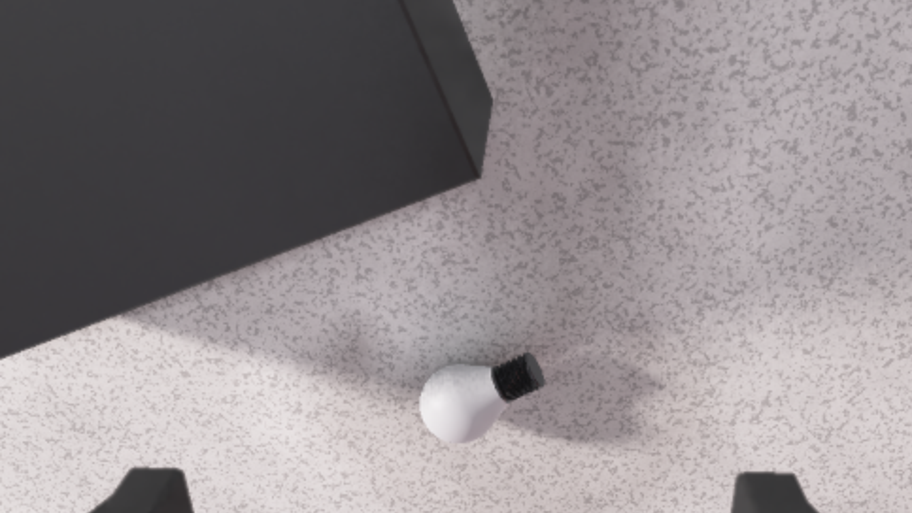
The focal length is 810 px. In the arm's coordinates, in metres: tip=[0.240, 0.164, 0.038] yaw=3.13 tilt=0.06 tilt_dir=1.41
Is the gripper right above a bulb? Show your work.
Bulb: at (474, 397)
Going straight down, the gripper lands at: (494, 186)
Error right in the image ≈ -0.006 m
Error up in the image ≈ -0.057 m
Image right, in the arm's axes = (cos(yaw), sin(yaw)) = (cos(3.13), sin(3.13)) = (-1.000, 0.012)
Image up, in the arm's axes = (-sin(yaw), cos(yaw)) = (-0.012, -1.000)
Move = error right × image right + error up × image up = -0.006 × (-1.000, 0.012) + (-0.057) × (-0.012, -1.000) = (0.007, 0.057) m
New position = tip + move = (0.240, 0.164) + (0.007, 0.057) = (0.247, 0.221) m
Length of the move = √(0.007² + 0.057²) = 0.057 m
Lined up (within 0.02 m)? 0.057 ≥ 0.02, so no
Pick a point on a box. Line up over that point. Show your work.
Box: at (214, 125)
Going straight down, the gripper lands at: (494, 186)
Error right in the image ≈ -0.051 m
Error up in the image ≈ 0.035 m
Image right, in the arm's axes = (cos(yaw), sin(yaw)) = (cos(3.13), sin(3.13)) = (-1.000, 0.012)
Image up, in the arm's axes = (-sin(yaw), cos(yaw)) = (-0.012, -1.000)
Move = error right × image right + error up × image up = -0.051 × (-1.000, 0.012) + 0.035 × (-0.012, -1.000) = (0.051, -0.036) m
New position = tip + move = (0.240, 0.164) + (0.051, -0.036) = (0.291, 0.128) m
Length of the move = √(0.051² + (-0.036)²) = 0.062 m
Lined up before moving (within 0.02 m)? 0.062 ≥ 0.02, so no
